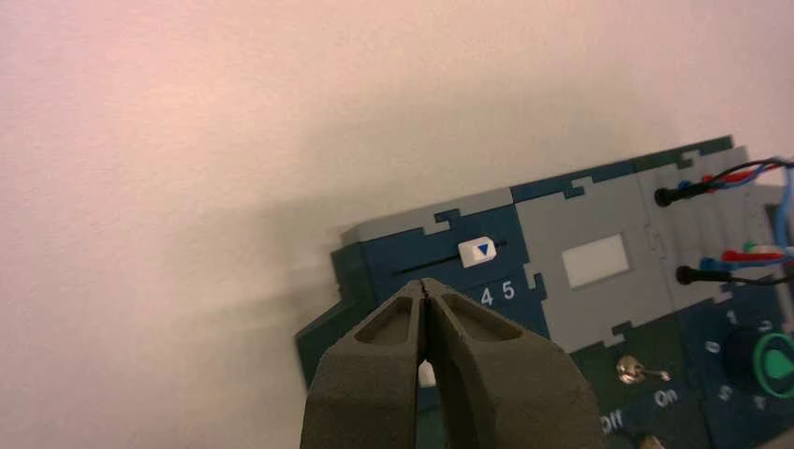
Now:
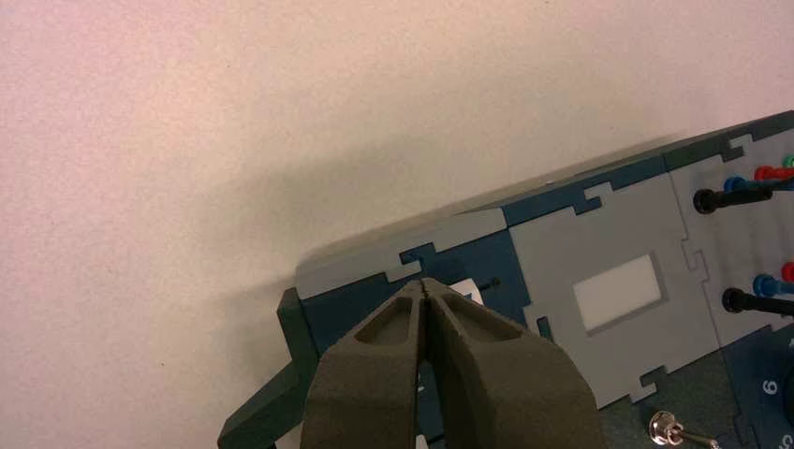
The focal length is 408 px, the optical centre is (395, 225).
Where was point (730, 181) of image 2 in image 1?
[682, 184]
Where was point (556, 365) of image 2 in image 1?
on the gripper
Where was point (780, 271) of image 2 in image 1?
[720, 256]
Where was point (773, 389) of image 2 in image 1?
[716, 348]
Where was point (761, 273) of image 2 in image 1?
[706, 256]
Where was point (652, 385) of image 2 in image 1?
[621, 335]
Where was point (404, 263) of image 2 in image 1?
[437, 221]
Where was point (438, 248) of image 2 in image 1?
[462, 213]
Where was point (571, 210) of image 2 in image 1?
[561, 194]
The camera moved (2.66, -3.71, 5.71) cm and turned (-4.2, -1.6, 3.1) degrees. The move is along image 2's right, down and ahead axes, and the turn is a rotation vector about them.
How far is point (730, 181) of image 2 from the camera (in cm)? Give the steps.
Same point in image 1: (682, 184)
Lens distortion: small
Without the rotation = (682, 184) rotated by (4.2, 1.6, -3.1) degrees = (699, 136)
Parallax in y = 136 - 181 = -45 px
Pixels from centre = 136 - 225 = -89 px
Depth = (focal length * move down - pixels from centre * move ahead) / parallax = (408 * (-3.71) - (-89) * 5.71) / (-45) = (-1513.68 - (-508.19)) / (-45) = -1005.49 / (-45) = 22.3 cm
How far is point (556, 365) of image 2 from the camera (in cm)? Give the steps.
Same point in image 1: it moves with the camera, so can't triangulate
Estimated depth: about 7.7 cm
